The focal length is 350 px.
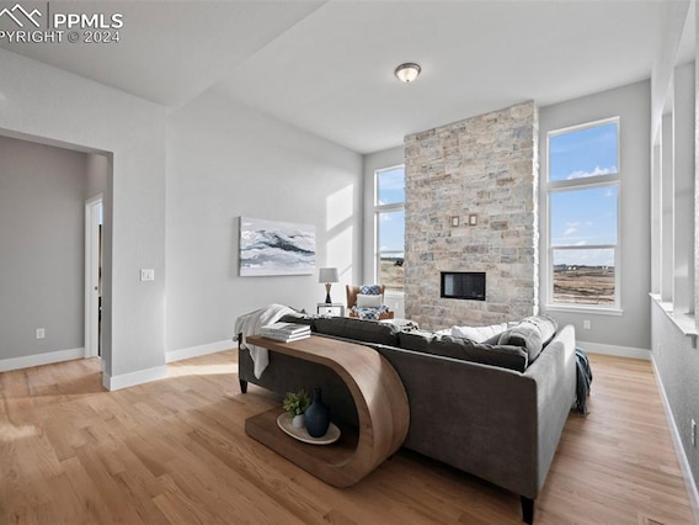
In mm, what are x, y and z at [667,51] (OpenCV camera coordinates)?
(2460, -1630, 2615)

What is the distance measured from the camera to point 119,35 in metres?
2.66

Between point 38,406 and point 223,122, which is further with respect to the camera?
point 223,122

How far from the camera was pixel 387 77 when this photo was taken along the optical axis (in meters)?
4.13

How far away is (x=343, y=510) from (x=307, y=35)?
12.4ft

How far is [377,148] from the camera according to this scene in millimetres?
6760

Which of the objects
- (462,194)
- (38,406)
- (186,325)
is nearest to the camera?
(38,406)

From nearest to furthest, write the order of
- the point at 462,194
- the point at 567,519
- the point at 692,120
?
the point at 567,519 < the point at 692,120 < the point at 462,194

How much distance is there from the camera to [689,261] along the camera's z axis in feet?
7.39

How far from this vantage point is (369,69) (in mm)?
3972

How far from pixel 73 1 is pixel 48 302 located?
3.34m

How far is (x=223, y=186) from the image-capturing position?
4795mm

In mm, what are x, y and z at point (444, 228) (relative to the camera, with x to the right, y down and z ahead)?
(1541, -544, 5579)

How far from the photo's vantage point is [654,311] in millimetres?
3675

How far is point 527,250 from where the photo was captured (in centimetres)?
473

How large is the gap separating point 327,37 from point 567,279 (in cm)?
426

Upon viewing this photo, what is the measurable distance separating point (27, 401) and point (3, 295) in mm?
1561

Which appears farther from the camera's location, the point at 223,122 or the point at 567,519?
the point at 223,122

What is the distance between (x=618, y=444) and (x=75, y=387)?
14.8ft

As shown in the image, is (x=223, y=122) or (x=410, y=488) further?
(x=223, y=122)

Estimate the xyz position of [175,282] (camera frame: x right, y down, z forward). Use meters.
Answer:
(-2.10, 0.25, 4.35)

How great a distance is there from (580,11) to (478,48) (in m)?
0.88

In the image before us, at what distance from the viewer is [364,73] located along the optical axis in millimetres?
4058
